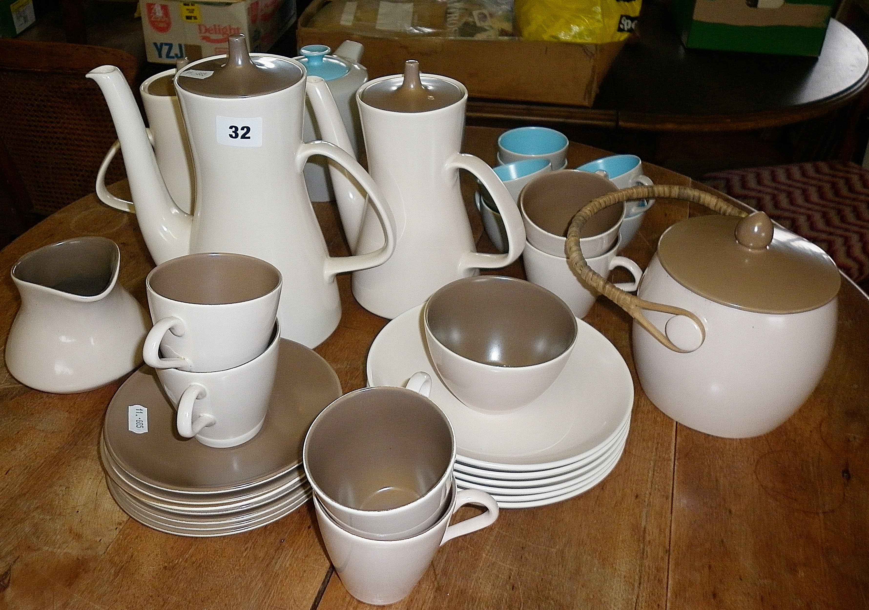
The estimated depth of the brown pot lid at (748, 264) from the camera is 65.8 cm.
The white teapot with long spout at (246, 178) has a depth from the camera of 68.6 cm.
Seen from the camera, the white saucer at (532, 425) lies at a depth of 68.2 cm.
